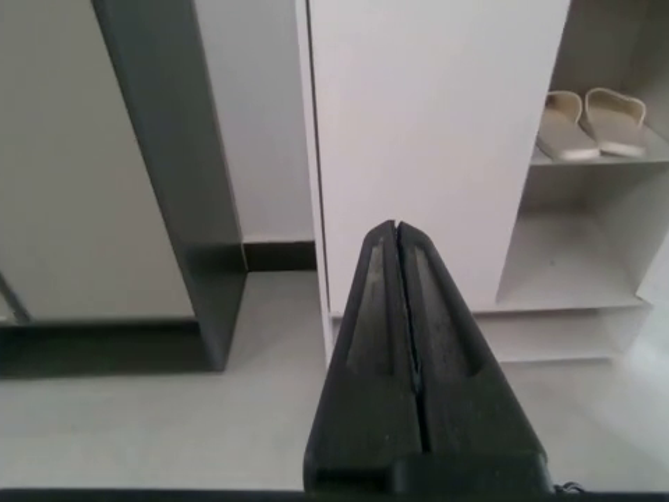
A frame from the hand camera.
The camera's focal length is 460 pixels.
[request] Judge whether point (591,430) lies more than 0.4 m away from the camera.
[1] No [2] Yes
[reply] 2
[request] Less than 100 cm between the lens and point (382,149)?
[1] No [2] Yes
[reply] 2
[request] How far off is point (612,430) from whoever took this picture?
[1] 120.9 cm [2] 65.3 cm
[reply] 2
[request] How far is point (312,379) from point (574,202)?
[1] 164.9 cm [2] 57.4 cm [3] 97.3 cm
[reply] 2
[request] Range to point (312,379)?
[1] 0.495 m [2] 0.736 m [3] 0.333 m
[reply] 2
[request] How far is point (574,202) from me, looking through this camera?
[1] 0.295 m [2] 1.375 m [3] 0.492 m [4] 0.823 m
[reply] 4
